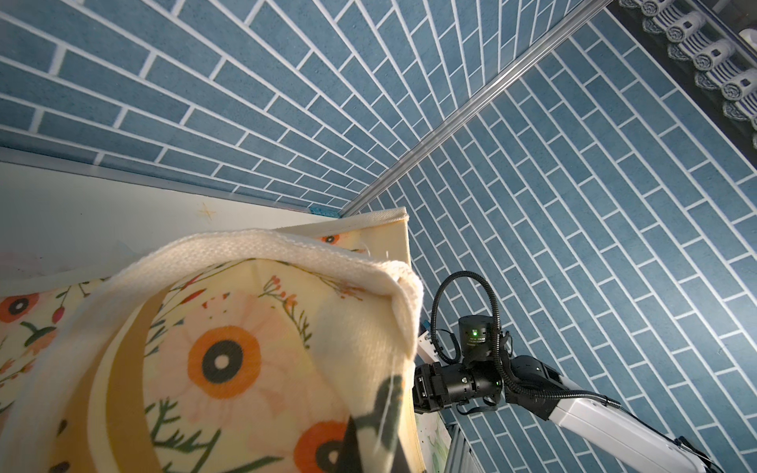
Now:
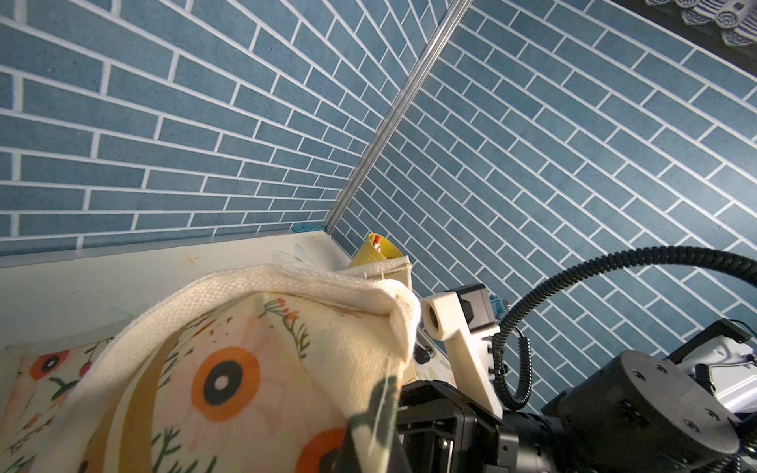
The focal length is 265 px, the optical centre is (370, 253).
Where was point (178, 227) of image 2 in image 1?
[202, 173]
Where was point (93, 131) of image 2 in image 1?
[150, 49]
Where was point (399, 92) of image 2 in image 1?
[456, 110]
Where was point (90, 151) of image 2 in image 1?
[141, 69]
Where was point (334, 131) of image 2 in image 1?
[383, 127]
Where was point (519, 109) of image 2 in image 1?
[568, 170]
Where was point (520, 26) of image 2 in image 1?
[595, 89]
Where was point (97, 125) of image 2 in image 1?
[157, 45]
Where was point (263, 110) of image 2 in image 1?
[325, 85]
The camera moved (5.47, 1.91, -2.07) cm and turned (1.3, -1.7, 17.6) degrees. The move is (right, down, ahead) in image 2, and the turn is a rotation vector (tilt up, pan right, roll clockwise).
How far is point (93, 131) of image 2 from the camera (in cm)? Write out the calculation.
Same point in image 1: (150, 49)
Lens distortion: small, but non-square pixels can throw off triangulation
Depth by eye ≈ 31.9 cm
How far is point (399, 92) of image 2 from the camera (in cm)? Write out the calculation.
Same point in image 1: (456, 110)
Lens distortion: small, but non-square pixels can throw off triangulation
Depth by eye ≈ 75.3 cm
